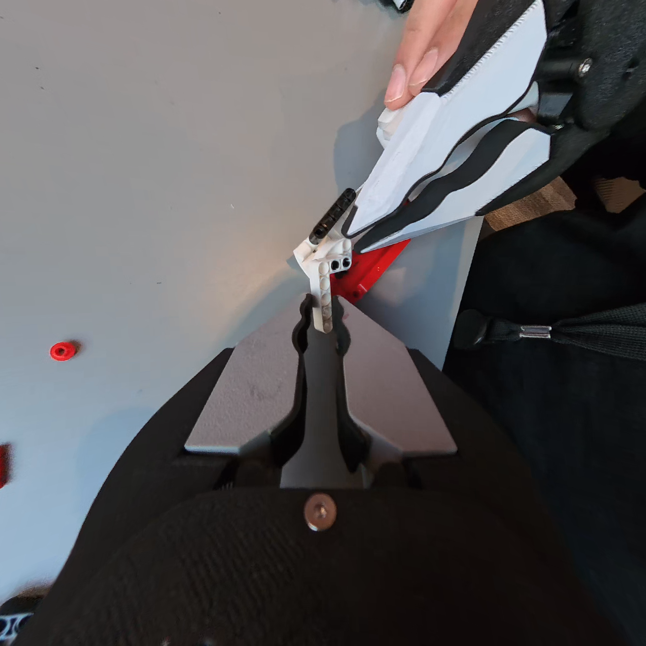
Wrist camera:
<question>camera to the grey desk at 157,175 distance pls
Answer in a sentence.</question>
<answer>The camera sees the grey desk at 157,175 at a depth of 0.137 m.</answer>
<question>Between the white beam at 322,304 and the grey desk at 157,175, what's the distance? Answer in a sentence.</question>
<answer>The distance from the white beam at 322,304 to the grey desk at 157,175 is 0.106 m.</answer>
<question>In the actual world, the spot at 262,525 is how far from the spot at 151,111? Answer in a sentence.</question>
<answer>The estimated distance from the spot at 151,111 to the spot at 262,525 is 0.187 m.</answer>
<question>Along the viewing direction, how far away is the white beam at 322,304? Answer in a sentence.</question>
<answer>From the look of it, the white beam at 322,304 is 0.142 m from the camera.</answer>
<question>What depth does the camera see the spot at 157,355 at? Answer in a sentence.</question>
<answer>The z-distance from the camera to the spot at 157,355 is 0.129 m.</answer>
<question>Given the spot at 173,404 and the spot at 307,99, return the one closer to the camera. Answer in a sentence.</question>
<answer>Of the spot at 173,404 and the spot at 307,99, nearest the camera position is the spot at 173,404.</answer>
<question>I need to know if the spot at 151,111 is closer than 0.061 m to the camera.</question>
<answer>no</answer>
